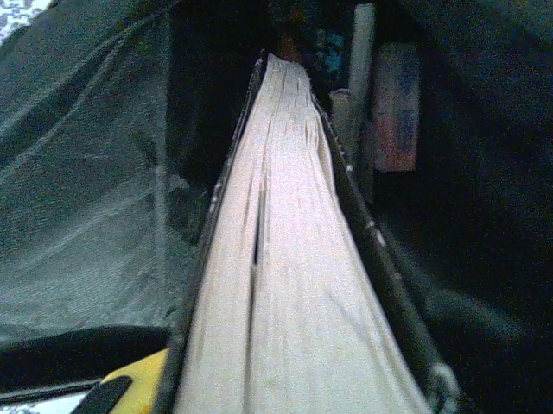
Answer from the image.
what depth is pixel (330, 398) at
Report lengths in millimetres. 58 millimetres.
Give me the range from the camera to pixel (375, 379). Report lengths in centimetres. 6.1 centimetres.
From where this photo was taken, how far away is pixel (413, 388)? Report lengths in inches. 2.3 inches.
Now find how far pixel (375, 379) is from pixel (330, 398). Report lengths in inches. 0.4 inches.
